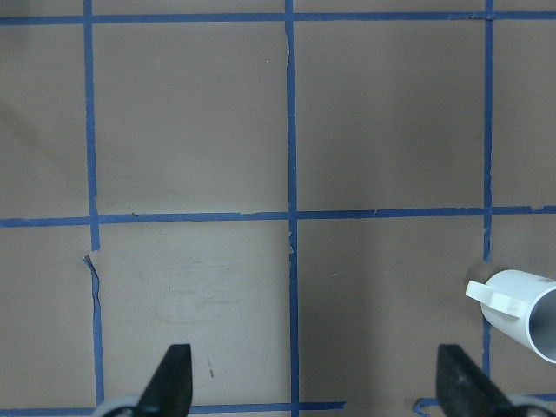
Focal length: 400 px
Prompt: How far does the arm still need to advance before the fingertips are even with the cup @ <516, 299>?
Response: 25.2 cm

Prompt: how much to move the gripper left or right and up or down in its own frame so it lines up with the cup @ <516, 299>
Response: Right by 23.3 cm, then down by 6.3 cm

